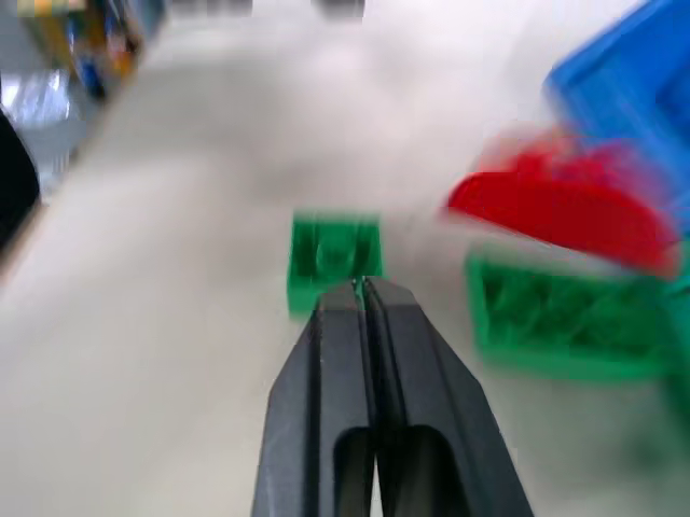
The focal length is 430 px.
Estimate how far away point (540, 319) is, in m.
0.13
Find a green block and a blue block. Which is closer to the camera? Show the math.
Green block: at (334, 250), depth ≈ 14.5 cm
Blue block: at (621, 86), depth ≈ 16.9 cm
Depths: 14.5 < 16.9
Closer: green block
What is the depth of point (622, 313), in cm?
12.9
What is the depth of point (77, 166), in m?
0.20
